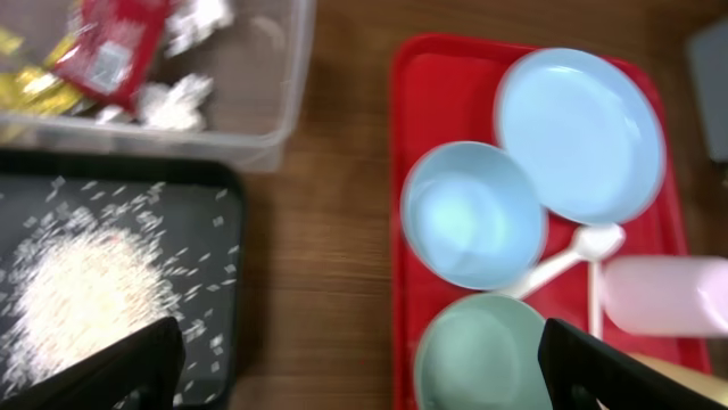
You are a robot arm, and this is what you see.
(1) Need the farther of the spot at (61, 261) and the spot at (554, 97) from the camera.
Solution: spot at (554, 97)
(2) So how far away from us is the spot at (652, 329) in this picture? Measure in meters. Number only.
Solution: 0.315
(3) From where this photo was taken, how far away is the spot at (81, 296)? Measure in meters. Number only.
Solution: 0.266
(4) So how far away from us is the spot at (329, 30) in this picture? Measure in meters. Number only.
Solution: 0.353
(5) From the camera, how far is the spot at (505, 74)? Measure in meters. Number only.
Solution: 0.379
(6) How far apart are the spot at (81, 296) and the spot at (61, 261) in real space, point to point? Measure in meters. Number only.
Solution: 0.030
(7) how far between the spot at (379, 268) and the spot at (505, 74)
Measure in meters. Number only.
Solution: 0.239
